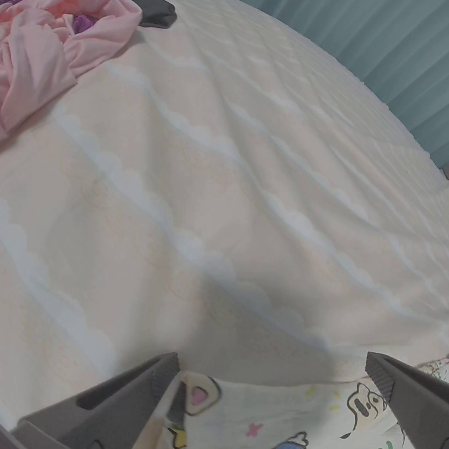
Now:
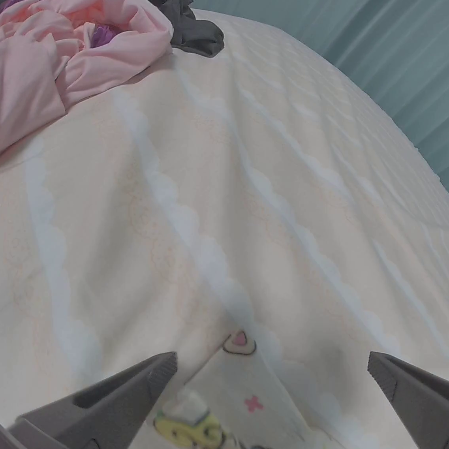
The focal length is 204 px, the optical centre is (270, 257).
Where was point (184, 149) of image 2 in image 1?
[182, 95]
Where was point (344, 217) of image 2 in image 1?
[304, 130]
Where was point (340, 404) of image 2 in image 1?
[332, 241]
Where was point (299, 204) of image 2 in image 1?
[270, 123]
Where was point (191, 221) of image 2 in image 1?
[206, 134]
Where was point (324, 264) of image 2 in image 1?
[296, 157]
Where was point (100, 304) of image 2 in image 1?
[162, 183]
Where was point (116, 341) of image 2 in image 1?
[179, 202]
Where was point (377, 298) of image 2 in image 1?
[340, 180]
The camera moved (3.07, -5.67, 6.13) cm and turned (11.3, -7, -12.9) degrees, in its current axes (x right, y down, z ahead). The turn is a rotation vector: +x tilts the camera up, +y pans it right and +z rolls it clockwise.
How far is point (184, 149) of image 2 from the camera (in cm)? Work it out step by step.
In image 1: (182, 95)
Lens distortion: too large to triangulate
Estimated depth ≈ 12.5 cm
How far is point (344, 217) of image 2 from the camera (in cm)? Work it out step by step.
In image 1: (304, 130)
Lens distortion: too large to triangulate
Estimated depth ≈ 17.7 cm
